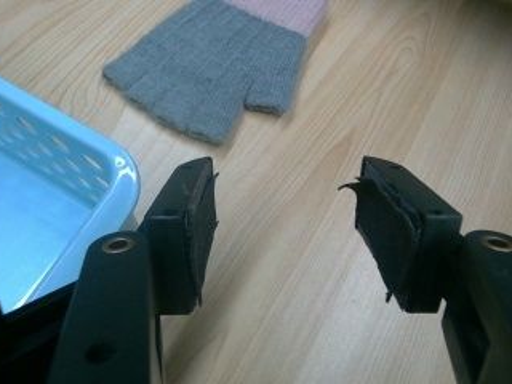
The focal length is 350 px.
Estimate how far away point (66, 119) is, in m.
0.118
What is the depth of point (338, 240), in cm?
20.2
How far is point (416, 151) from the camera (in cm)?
23.6
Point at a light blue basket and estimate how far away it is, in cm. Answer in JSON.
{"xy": [31, 181], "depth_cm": 19.0}
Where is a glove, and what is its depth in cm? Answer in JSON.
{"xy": [213, 64], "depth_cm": 23.3}
